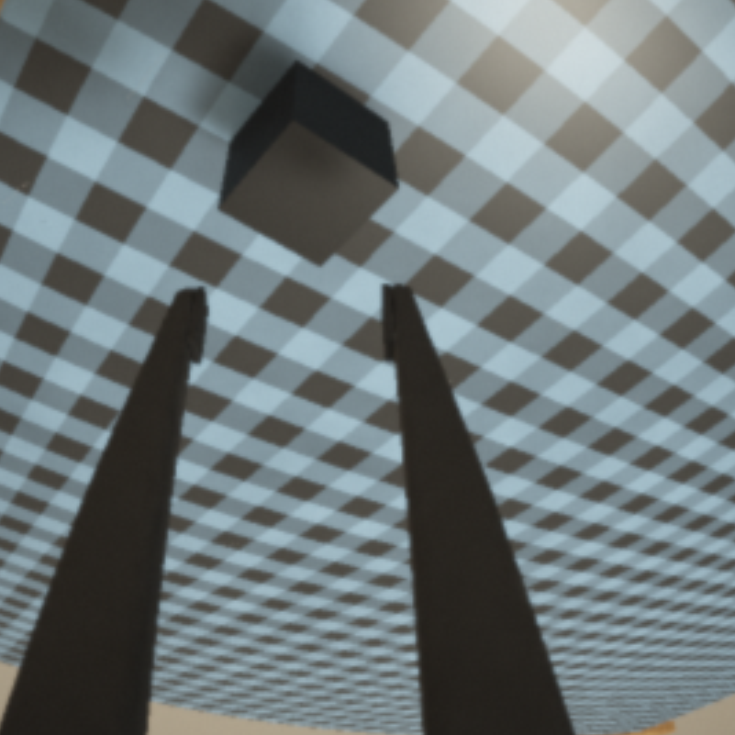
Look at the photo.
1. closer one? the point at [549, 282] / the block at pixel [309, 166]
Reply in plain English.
Comparing the point at [549, 282] and the block at pixel [309, 166], the smaller distance from the camera belongs to the block at pixel [309, 166].
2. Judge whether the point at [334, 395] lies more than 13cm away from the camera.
yes
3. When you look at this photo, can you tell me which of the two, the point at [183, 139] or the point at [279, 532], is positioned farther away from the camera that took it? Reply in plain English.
Of the point at [183, 139] and the point at [279, 532], the more distant from the viewpoint is the point at [279, 532].
